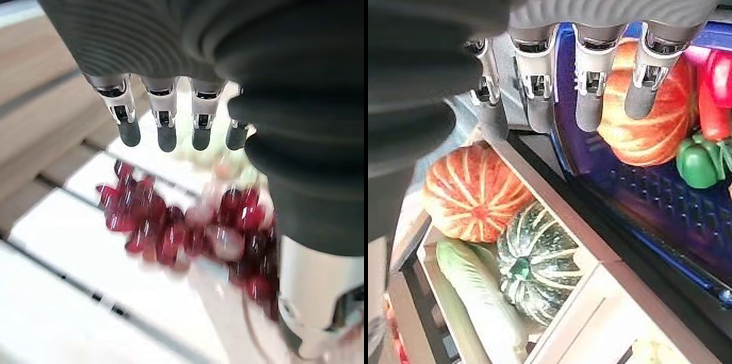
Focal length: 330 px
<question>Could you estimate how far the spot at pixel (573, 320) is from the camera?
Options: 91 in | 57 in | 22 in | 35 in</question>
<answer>22 in</answer>
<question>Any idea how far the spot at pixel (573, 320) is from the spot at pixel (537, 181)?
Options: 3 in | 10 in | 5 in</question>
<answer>10 in</answer>
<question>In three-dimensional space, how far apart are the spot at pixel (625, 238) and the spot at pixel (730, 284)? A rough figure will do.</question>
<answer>7 in</answer>
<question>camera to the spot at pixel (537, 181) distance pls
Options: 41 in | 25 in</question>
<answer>25 in</answer>
